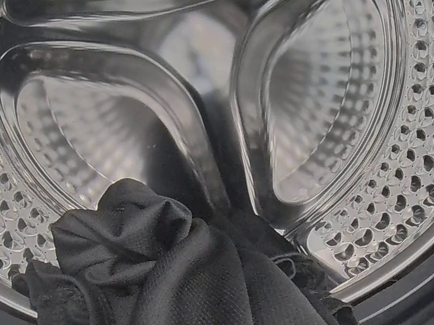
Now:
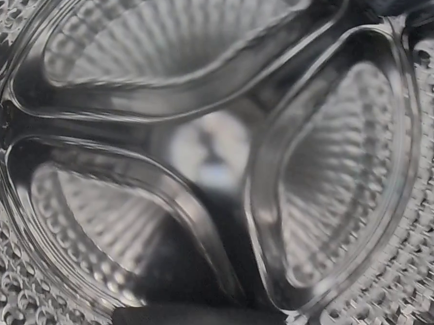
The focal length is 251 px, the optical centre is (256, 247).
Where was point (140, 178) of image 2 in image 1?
[128, 75]
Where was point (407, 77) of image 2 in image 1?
[393, 1]
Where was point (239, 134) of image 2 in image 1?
[226, 38]
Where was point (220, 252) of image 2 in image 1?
[206, 155]
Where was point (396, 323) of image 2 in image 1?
[379, 227]
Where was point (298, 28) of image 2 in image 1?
out of view
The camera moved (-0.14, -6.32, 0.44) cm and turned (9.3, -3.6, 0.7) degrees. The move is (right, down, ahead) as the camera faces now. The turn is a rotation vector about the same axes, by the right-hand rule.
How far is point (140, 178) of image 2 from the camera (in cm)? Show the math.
In image 1: (128, 75)
Lens distortion: too large to triangulate
Estimated depth ≈ 23.5 cm
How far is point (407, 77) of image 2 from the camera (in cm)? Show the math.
In image 1: (393, 1)
Lens distortion: too large to triangulate
Estimated depth ≈ 21.6 cm
